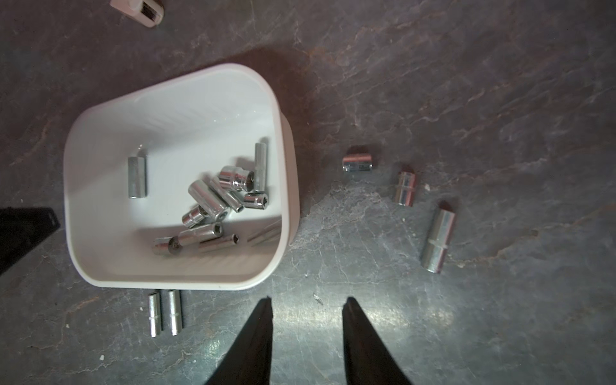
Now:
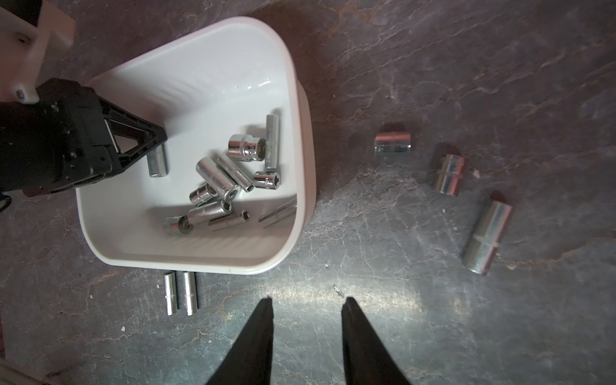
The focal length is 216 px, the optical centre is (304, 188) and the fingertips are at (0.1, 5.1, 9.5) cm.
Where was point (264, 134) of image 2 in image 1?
[253, 160]
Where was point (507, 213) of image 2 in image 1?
[451, 219]
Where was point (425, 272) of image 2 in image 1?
[392, 275]
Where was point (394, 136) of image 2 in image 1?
[358, 157]
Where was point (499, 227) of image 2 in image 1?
[446, 231]
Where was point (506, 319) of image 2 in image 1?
[460, 312]
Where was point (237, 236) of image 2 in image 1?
[226, 255]
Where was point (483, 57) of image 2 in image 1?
[425, 93]
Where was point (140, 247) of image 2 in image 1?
[129, 268]
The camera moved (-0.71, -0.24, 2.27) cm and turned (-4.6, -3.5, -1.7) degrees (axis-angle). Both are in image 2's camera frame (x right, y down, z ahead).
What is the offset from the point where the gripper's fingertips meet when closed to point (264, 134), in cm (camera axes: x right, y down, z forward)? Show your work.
Match in image 1: (253, 160)
Lens distortion: small
With the camera's turn undone = (253, 160) rotated by (4.6, 3.5, 1.7) degrees = (267, 141)
Shift in y = 141 - 134 = 7 px, too small to triangulate
Depth: about 21.1 cm
Right of the camera: about -3.9 cm
Down from the camera: about -4.9 cm
Offset = (right, down, depth) - fingertips = (-3.9, -4.9, 21.1) - (0.1, 5.1, 9.5) = (-4.0, -10.0, 11.6) cm
Between the fingers? no
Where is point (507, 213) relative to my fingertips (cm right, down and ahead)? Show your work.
Match in image 1: (451, 219)
Lens distortion: small
With the camera's turn undone = (451, 219) rotated by (4.6, 3.5, 1.7) degrees = (469, 207)
Shift in x = 469 - 507 = -38 px
Pixels from centre = 469 - 304 = 165 px
Depth = (focal length * move right - pixels from centre * move ahead) / shift = (216 * (-0.71) - 165 * 2.27) / (-38) = (-153.36 - 374.55) / (-38) = -527.91 / (-38) = 13.9 cm
Right of the camera = (x - centre x) * depth / focal length = (507 - 304) * 13.9 / 216 = 13.1 cm
Down from the camera = (y - centre y) * depth / focal length = (213 - 188) * 13.9 / 216 = 1.6 cm
Offset = (right, down, depth) - fingertips = (13.1, 1.6, 13.9) - (0.1, 5.1, 9.5) = (13.0, -3.5, 4.4) cm
Between the fingers? no
